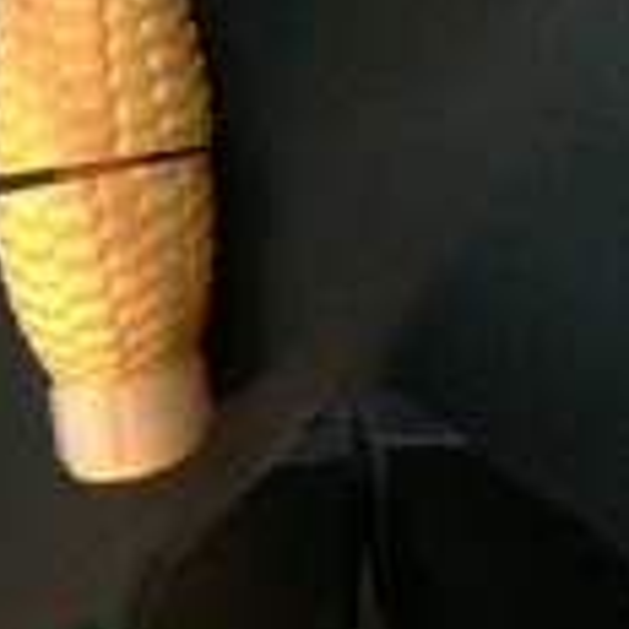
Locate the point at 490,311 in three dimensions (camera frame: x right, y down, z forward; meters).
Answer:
(0.029, 0.000, 0.140)

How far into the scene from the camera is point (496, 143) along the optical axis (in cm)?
13.8

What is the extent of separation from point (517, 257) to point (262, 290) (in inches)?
1.83

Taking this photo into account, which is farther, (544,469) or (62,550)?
(62,550)

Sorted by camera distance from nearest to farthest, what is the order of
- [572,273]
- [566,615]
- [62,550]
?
[566,615], [572,273], [62,550]

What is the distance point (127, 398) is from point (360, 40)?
59 mm

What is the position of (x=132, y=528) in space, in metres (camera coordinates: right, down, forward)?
(-0.037, 0.033, 0.174)

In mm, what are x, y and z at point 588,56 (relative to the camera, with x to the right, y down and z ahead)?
(42, -30, 131)

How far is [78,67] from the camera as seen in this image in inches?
4.90

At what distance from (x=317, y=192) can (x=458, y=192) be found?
0.025m

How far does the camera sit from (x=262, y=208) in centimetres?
15.5

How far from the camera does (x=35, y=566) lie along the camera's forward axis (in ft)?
0.609

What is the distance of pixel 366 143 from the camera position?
14.6 centimetres

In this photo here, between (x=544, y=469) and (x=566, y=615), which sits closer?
(x=566, y=615)

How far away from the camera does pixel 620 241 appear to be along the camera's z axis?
13.2 centimetres

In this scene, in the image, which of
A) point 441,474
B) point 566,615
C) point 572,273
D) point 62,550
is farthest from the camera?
point 62,550

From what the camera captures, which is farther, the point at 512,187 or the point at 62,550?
the point at 62,550

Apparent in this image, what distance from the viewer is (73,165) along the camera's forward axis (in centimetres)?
12.6

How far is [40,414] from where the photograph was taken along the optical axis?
0.180 meters

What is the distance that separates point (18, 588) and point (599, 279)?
0.435 feet

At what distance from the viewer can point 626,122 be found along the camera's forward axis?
13.0 cm

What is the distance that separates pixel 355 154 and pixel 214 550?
7.0cm

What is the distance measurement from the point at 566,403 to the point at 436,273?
2.6cm
